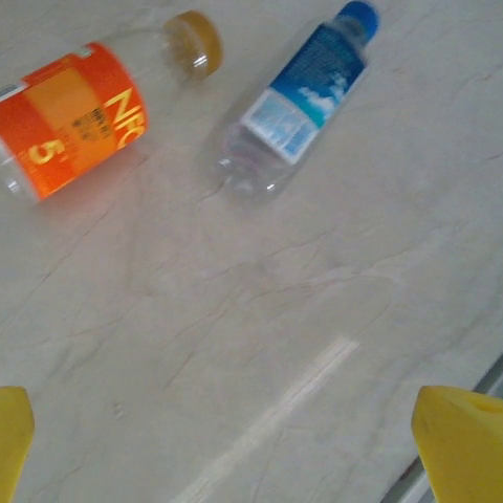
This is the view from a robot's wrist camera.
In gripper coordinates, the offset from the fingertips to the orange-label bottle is seventy-four millimetres to the left, forty-six millimetres up and one hundred fifty-one millimetres forward.
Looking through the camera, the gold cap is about two hundred fifty-one millimetres away.
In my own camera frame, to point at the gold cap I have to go up.
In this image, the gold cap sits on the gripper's left.
